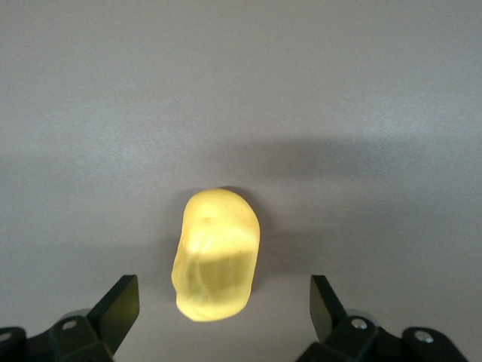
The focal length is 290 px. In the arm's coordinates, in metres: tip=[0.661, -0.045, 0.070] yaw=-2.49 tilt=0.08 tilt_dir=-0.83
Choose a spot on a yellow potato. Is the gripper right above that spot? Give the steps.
Yellow potato: pixel (215, 262)
Spot straight below the gripper: (227, 281)
Offset right in the image ≈ -0.007 m
Offset up in the image ≈ 0.013 m
Image right, in the arm's axes = (cos(yaw), sin(yaw)) = (cos(-2.49), sin(-2.49)) = (-0.795, -0.606)
Image up, in the arm's axes = (-sin(yaw), cos(yaw)) = (0.606, -0.795)
Move = offset right × image right + offset up × image up = -0.007 × (-0.795, -0.606) + 0.013 × (0.606, -0.795) = (0.013, -0.006) m
Target = tip + move = (0.661, -0.045) + (0.013, -0.006) = (0.674, -0.051) m
Length of the move = √(0.013² + (-0.006)²) = 0.014 m
Lined up (within 0.02 m)? 0.014 < 0.02, so yes
